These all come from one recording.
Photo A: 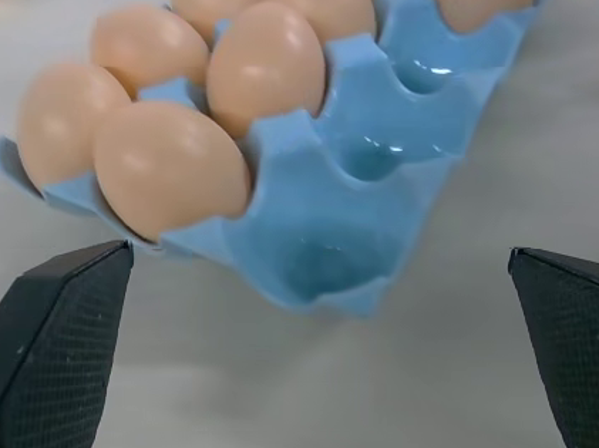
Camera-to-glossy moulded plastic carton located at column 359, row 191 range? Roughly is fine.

0.16m

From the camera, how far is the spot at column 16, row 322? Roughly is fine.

0.07m

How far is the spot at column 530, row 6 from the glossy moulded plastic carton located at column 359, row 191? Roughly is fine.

0.13m

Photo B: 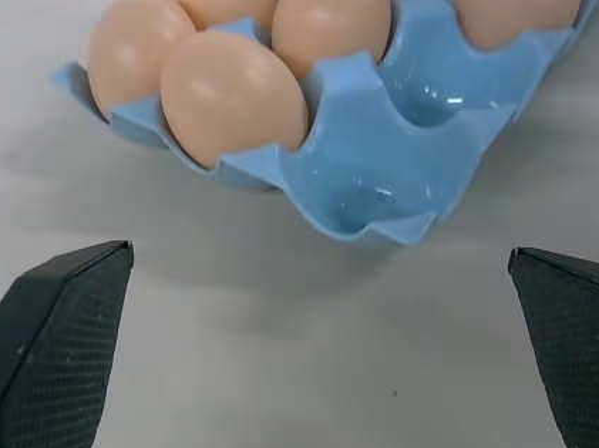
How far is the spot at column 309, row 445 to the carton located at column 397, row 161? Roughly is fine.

0.08m

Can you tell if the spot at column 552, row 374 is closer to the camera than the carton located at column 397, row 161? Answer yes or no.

Yes

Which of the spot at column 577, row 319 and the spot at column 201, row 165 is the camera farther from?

The spot at column 201, row 165

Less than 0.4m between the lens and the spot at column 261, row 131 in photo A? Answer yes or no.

Yes

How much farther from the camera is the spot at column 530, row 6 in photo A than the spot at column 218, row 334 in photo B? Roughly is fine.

0.08m

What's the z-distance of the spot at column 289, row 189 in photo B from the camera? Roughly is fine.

0.15m

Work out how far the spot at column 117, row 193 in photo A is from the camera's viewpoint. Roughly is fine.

0.15m

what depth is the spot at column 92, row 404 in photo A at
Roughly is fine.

0.08m

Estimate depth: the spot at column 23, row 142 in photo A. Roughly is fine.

0.17m

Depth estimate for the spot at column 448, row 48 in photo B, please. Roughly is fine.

0.19m

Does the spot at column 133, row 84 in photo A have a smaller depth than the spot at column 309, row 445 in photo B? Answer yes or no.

No

